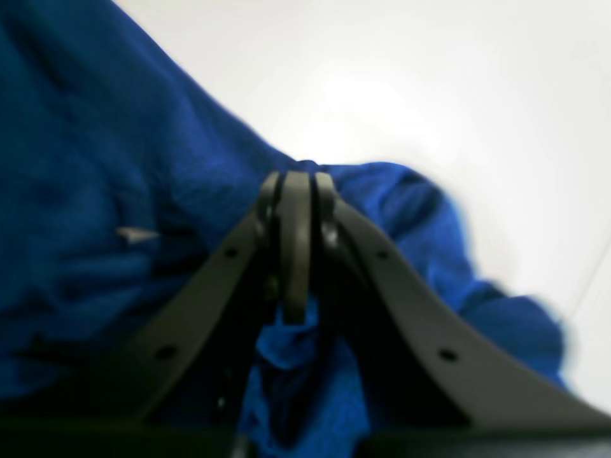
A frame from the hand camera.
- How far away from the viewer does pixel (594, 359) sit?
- 7 inches.
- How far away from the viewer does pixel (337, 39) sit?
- 6 inches.
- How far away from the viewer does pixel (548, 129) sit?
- 6 inches.
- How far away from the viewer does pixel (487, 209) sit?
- 6 inches.
